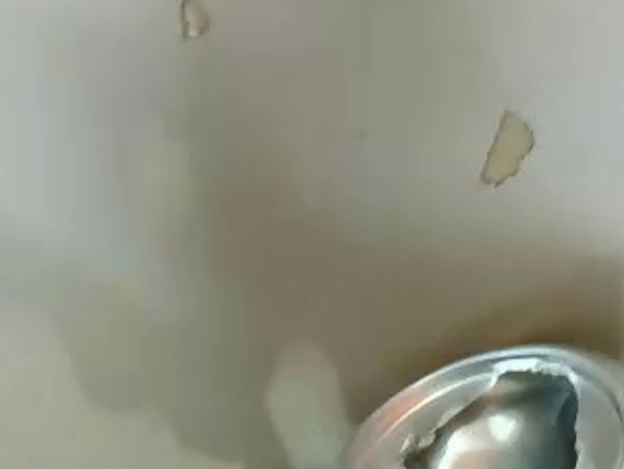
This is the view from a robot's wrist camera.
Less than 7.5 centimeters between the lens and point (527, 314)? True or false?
false

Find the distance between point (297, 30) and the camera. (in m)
0.113 meters

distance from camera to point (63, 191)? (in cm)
12.4 centimeters

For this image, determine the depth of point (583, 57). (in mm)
113 millimeters

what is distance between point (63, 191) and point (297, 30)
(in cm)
4.8 centimeters

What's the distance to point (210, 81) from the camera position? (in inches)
4.6 inches

